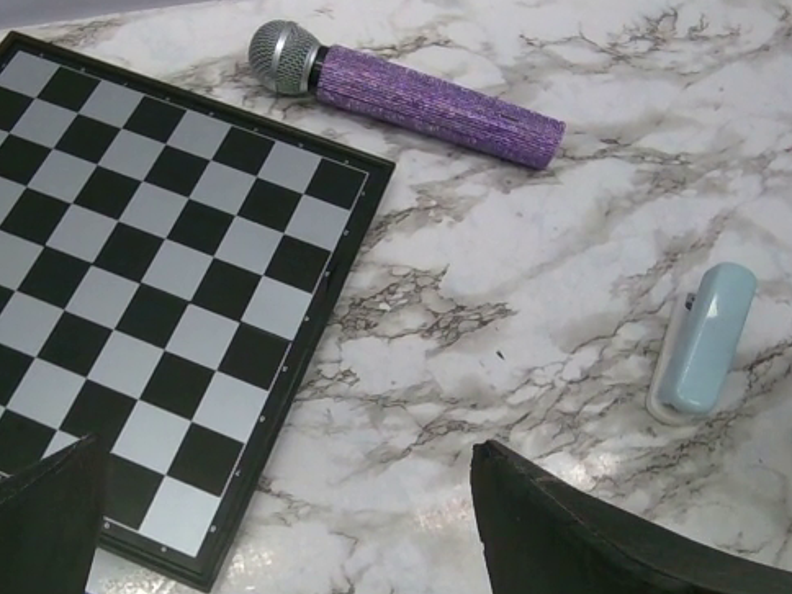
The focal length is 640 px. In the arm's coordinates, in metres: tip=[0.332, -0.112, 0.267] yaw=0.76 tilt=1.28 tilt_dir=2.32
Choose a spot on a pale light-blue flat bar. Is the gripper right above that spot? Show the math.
Pale light-blue flat bar: pixel (704, 342)
Going straight down, the gripper lands at: (287, 573)
Gap right in the image ~ 0.257 m
Gap up in the image ~ 0.132 m
Image right, in the arm's axes = (cos(yaw), sin(yaw)) = (cos(0.76), sin(0.76)) = (0.725, 0.689)
Image up, in the arm's axes = (-sin(yaw), cos(yaw)) = (-0.689, 0.725)
Move = gap right * image right + gap up * image up = 0.257 * (0.725, 0.689) + 0.132 * (-0.689, 0.725) = (0.095, 0.273) m
Target = tip + move = (0.332, -0.112) + (0.095, 0.273) = (0.427, 0.161) m
Length of the move = sqrt(0.095**2 + 0.273**2) = 0.289 m
Lined up (within 0.02 m)? 0.289 >= 0.02, so no
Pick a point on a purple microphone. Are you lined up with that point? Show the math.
Purple microphone: pixel (418, 94)
Going straight down, the gripper lands at: (287, 573)
Gap right in the image ~ 0.091 m
Gap up in the image ~ 0.331 m
Image right, in the arm's axes = (cos(yaw), sin(yaw)) = (cos(0.76), sin(0.76)) = (0.725, 0.689)
Image up, in the arm's axes = (-sin(yaw), cos(yaw)) = (-0.689, 0.725)
Move = gap right * image right + gap up * image up = 0.091 * (0.725, 0.689) + 0.331 * (-0.689, 0.725) = (-0.162, 0.303) m
Target = tip + move = (0.332, -0.112) + (-0.162, 0.303) = (0.170, 0.191) m
Length of the move = sqrt((-0.162)**2 + 0.303**2) = 0.344 m
Lined up (within 0.02 m)? 0.344 >= 0.02, so no
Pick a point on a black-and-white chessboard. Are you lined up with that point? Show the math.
Black-and-white chessboard: pixel (84, 287)
Going straight down, the gripper lands at: (287, 573)
Gap right in the image ~ -0.135 m
Gap up in the image ~ 0.176 m
Image right, in the arm's axes = (cos(yaw), sin(yaw)) = (cos(0.76), sin(0.76)) = (0.725, 0.689)
Image up, in the arm's axes = (-sin(yaw), cos(yaw)) = (-0.689, 0.725)
Move = gap right * image right + gap up * image up = -0.135 * (0.725, 0.689) + 0.176 * (-0.689, 0.725) = (-0.219, 0.035) m
Target = tip + move = (0.332, -0.112) + (-0.219, 0.035) = (0.113, -0.077) m
Length of the move = sqrt((-0.219)**2 + 0.035**2) = 0.222 m
Lined up (within 0.02 m)? 0.222 >= 0.02, so no
